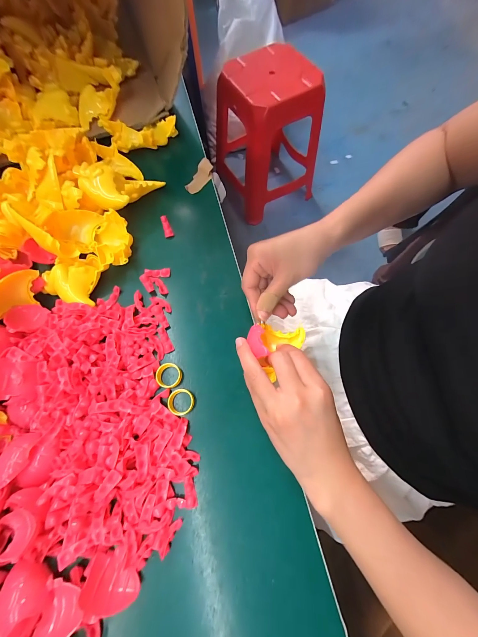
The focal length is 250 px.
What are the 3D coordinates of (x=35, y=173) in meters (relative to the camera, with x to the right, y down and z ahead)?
(-0.233, -0.165, 0.280)

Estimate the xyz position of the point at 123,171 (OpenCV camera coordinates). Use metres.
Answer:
(-0.166, -0.211, 0.353)

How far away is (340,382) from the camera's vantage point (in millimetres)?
315

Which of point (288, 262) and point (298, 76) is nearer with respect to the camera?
point (288, 262)

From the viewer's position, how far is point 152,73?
16.33 inches

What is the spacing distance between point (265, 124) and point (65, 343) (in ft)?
3.191

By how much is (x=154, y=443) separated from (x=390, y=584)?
0.226m

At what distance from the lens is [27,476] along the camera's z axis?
21.9 centimetres

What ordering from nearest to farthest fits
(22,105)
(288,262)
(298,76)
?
(288,262)
(22,105)
(298,76)

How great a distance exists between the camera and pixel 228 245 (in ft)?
1.052

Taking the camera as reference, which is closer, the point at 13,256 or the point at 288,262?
the point at 288,262

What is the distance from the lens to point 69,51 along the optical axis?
377mm

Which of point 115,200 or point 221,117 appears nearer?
point 115,200

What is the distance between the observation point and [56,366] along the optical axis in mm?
242

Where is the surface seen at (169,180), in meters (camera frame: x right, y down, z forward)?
(-0.100, -0.198, 0.352)

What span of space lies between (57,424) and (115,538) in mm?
112

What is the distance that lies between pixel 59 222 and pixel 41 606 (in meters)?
0.363

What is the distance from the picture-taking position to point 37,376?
0.758 ft

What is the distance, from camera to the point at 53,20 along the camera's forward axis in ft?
1.277

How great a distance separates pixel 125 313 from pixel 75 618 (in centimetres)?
25.7

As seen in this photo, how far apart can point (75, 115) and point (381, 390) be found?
551 millimetres

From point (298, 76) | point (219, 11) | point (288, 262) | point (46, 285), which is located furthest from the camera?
point (219, 11)

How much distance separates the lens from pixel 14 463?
0.213 metres
